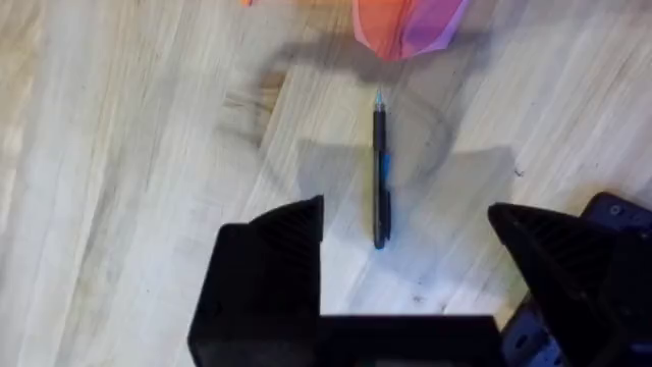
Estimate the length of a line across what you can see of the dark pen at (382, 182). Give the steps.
Actual size ≈ 13.9 cm
Endpoints: (382, 95), (382, 248)
Size in the image = 248 − 95 = 153 px
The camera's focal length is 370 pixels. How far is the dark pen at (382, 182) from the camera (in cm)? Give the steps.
Depth = focal length × actual size / size in the image = 370 × 13.9 / 153 = 33.6 cm
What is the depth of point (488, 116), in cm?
31.5
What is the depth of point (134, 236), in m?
0.389
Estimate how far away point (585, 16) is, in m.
0.288
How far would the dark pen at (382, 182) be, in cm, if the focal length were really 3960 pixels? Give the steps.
Depth = focal length × actual size / size in the image = 3960 × 13.9 / 153 = 359.8 cm
